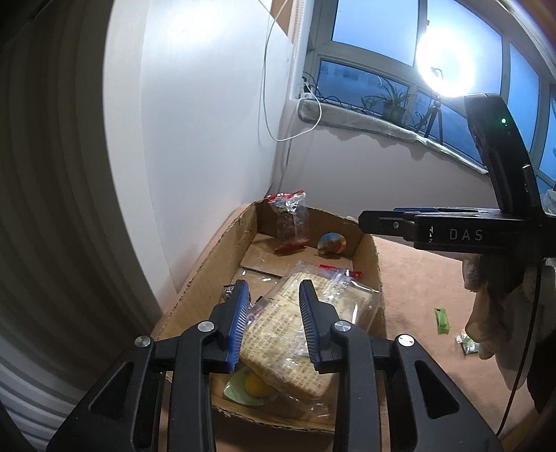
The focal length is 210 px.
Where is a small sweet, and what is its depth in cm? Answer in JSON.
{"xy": [330, 243], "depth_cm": 29.1}
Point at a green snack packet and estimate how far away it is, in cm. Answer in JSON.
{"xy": [443, 327], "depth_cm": 21.3}
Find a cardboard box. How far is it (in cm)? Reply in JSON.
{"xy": [242, 253], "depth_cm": 27.9}
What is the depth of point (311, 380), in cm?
11.5
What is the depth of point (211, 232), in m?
0.320
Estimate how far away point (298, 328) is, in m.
0.146
